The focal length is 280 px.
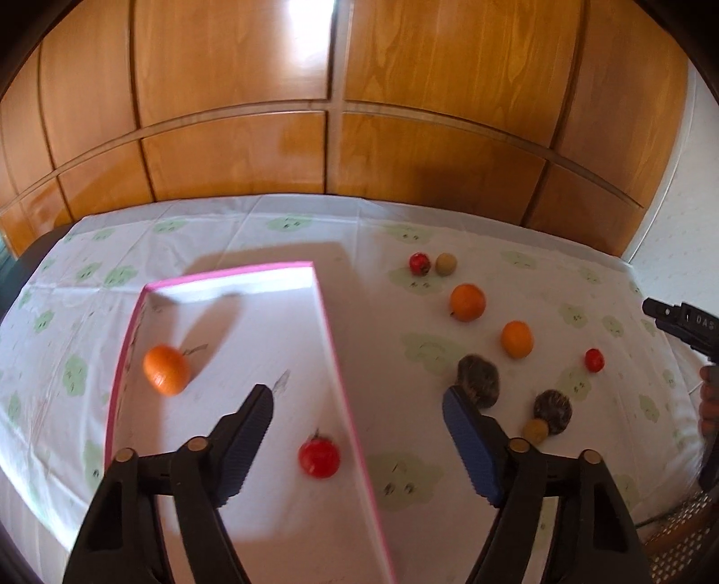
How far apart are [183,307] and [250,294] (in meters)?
0.075

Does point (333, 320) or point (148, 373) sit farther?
point (333, 320)

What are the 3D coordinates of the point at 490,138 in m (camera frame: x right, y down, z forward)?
(0.217, -0.286, 0.347)

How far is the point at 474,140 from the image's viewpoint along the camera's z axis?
356mm

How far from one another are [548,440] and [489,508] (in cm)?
9.1

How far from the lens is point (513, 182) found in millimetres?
400

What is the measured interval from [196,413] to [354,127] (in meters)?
0.425

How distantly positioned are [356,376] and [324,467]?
3.44 inches

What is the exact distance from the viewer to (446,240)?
14.67 inches

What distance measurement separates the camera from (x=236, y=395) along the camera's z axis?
196 millimetres

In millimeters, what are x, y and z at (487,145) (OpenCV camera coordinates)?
(215, -276, 358)

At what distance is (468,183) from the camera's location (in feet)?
1.364

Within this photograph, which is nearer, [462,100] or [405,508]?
[405,508]

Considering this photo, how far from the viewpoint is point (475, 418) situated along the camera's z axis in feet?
0.277

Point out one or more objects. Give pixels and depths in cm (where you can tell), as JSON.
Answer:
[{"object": "small red fruit", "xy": [419, 263], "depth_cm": 30.6}, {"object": "small red tomato", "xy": [594, 360]}]

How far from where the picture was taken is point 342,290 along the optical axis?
289mm

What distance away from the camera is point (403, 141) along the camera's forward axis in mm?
372

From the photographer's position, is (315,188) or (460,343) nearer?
(460,343)
